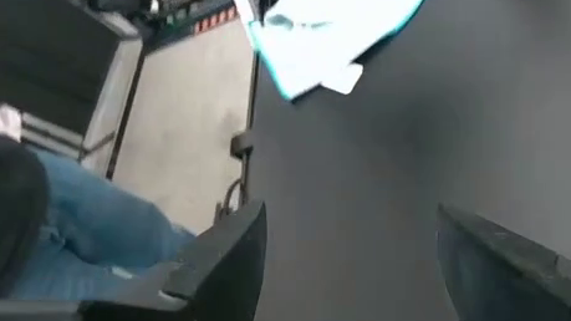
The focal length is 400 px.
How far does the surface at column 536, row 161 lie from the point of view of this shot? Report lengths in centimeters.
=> 32.7 cm.
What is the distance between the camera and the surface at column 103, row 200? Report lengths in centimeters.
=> 97.6 cm.
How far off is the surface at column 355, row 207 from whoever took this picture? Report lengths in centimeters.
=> 40.9 cm.
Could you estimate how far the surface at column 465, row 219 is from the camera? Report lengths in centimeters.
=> 9.1 cm.
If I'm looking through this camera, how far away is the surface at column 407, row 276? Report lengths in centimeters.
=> 35.4 cm.
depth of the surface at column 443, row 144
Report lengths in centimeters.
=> 38.0 cm.
